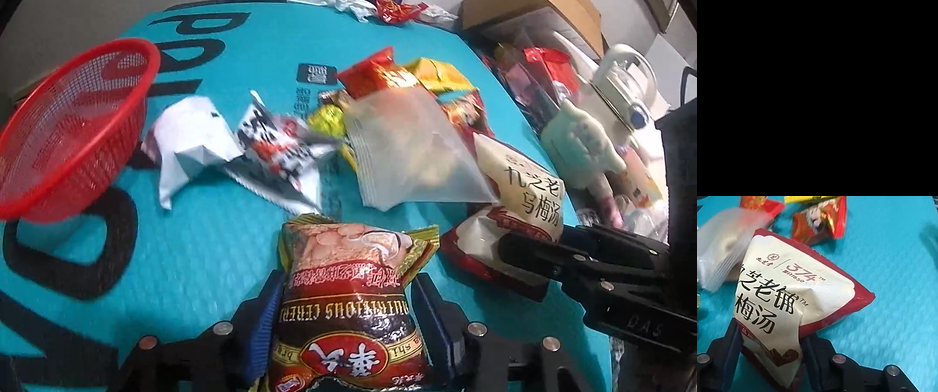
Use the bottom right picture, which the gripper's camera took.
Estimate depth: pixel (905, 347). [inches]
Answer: 4.9 in
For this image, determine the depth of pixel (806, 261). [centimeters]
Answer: 10.8 cm
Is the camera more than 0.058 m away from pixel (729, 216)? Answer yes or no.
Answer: yes
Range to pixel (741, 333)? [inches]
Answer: 3.9 in
